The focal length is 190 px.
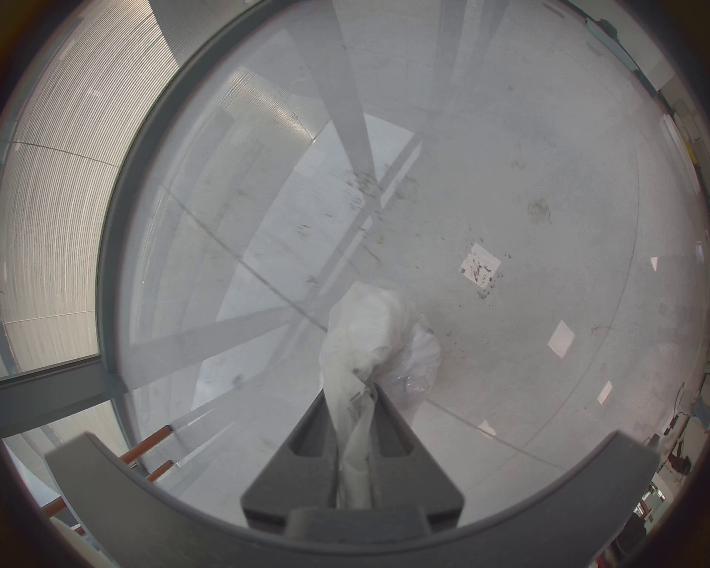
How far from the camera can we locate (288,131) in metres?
0.207

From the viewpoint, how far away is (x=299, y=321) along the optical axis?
0.213 meters

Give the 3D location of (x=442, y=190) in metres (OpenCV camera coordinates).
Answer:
(0.094, -0.100, 0.181)

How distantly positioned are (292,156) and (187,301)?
261 millimetres

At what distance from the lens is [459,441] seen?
18.3 centimetres

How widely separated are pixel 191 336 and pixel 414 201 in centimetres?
36.4

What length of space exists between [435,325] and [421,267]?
6.2 cm

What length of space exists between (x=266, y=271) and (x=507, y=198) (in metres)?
0.291

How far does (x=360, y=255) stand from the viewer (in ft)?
0.655

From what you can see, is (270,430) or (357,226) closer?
(357,226)

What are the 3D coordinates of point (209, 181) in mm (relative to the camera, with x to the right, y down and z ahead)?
(-220, -157, 228)

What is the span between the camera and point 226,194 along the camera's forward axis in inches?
8.78

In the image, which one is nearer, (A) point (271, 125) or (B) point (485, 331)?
(B) point (485, 331)

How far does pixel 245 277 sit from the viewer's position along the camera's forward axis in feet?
0.731

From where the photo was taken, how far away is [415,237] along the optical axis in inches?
7.44

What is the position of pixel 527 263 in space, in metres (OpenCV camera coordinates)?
(0.191, -0.024, 0.166)

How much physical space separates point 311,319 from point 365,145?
210mm

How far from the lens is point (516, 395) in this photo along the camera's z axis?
6.70 inches

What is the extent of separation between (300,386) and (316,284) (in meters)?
0.129

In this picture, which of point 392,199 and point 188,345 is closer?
point 392,199

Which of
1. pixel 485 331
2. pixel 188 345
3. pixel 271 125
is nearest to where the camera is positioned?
pixel 485 331

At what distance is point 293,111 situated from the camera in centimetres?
20.4

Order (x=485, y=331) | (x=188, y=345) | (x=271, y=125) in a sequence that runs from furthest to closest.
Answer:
(x=188, y=345) > (x=271, y=125) > (x=485, y=331)
